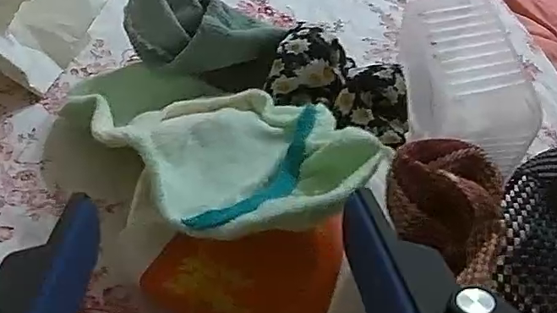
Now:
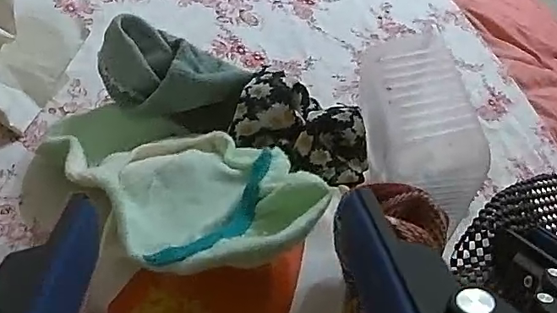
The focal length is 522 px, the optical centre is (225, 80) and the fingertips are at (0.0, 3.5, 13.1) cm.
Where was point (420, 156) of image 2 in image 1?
[467, 113]
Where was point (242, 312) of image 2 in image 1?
[286, 279]
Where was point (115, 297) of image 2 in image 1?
[147, 267]
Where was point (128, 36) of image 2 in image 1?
out of view
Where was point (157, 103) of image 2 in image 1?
[187, 61]
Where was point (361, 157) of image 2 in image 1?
[402, 118]
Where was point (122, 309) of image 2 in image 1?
[154, 279]
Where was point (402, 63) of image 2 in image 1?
[446, 18]
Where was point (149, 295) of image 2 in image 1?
[182, 265]
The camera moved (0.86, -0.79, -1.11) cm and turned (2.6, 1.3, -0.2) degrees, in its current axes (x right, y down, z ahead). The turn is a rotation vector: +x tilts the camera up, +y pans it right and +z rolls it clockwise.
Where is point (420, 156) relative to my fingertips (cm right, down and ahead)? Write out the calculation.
Match in image 1: (467, 113)
Lens distortion: too large to triangulate
Depth by eye ≈ 16.7 cm
Right of the camera ≈ 6.6 cm
Down from the camera ≈ 2.6 cm
Offset = (right, down, depth) − fingertips = (6.6, 2.6, 16.7) − (0.0, 3.5, 13.1) = (6.6, -0.9, 3.6) cm
Would the fingertips close on that exact spot? no
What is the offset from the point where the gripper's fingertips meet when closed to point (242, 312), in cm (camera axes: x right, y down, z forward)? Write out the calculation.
Match in image 1: (286, 279)
Lens distortion: too large to triangulate
Depth by eye ≈ 14.5 cm
Right of the camera ≈ 0.5 cm
Down from the camera ≈ 6.9 cm
Offset = (right, down, depth) − fingertips = (0.5, 6.9, 14.5) − (0.0, 3.5, 13.1) = (0.5, 3.4, 1.4) cm
Would the fingertips close on that exact spot? no
